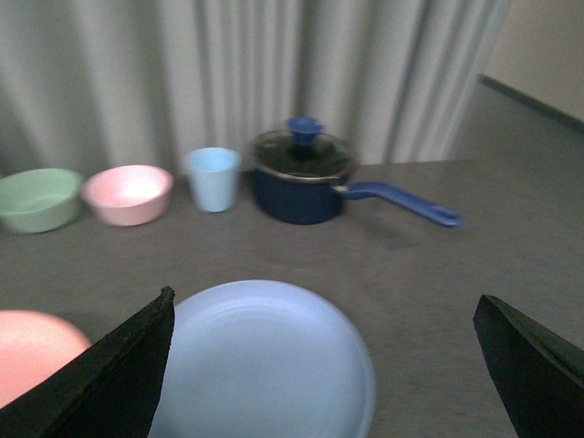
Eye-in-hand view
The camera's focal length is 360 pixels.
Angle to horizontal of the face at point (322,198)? Approx. 87 degrees
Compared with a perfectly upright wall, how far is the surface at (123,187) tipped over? Approx. 39 degrees
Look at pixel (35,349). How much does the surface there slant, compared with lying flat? Approx. 31 degrees
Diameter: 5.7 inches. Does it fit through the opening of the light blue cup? No
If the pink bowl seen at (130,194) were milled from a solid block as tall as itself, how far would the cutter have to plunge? Approx. 1.5 inches
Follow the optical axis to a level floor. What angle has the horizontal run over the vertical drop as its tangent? Approx. 53 degrees
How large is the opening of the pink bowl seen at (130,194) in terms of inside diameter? Approx. 4.4 inches
